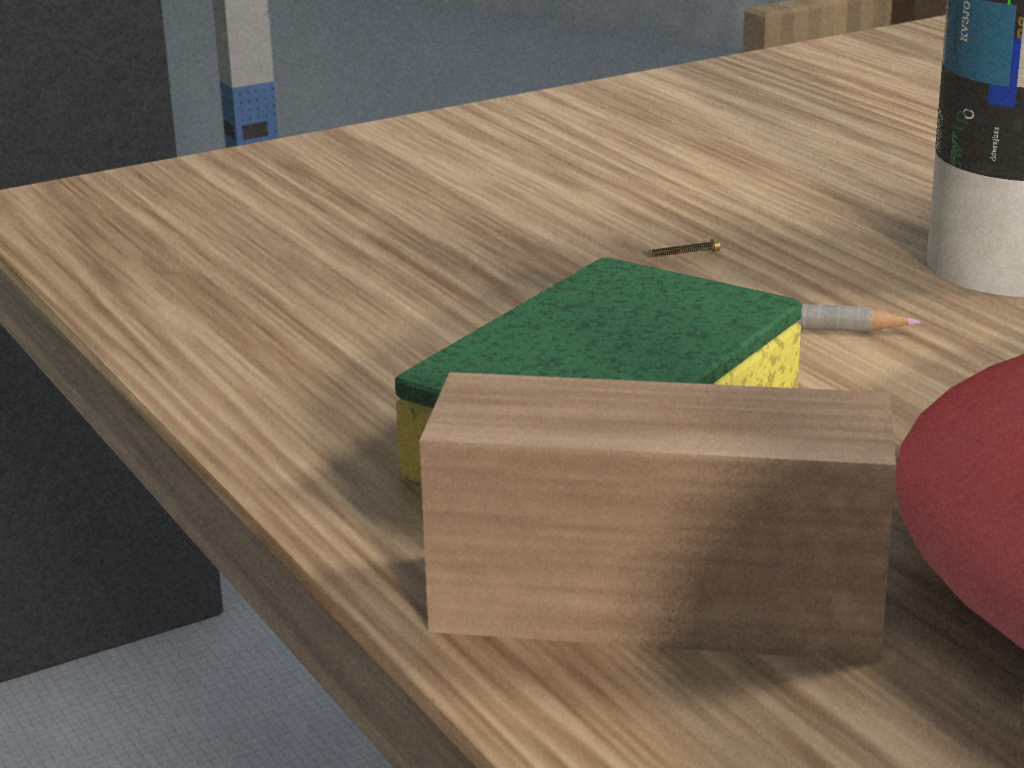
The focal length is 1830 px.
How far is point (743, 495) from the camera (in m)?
0.399
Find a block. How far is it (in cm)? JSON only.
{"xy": [659, 514], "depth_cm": 40.4}
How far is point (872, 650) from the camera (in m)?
0.410
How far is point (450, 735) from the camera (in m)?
0.392
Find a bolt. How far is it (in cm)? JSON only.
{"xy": [689, 248], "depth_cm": 64.3}
